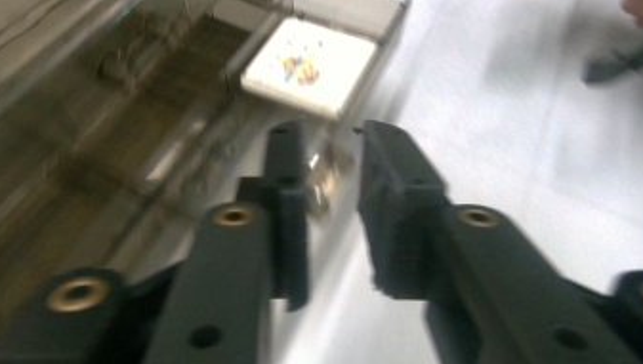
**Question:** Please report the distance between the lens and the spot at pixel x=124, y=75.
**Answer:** about 10.6 inches

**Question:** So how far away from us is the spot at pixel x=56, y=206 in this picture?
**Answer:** about 8.5 inches

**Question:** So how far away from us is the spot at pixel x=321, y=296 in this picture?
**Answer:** about 7.8 inches

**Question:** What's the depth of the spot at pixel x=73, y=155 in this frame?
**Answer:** about 9.2 inches

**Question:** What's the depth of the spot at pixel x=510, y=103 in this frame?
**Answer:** about 11.0 inches

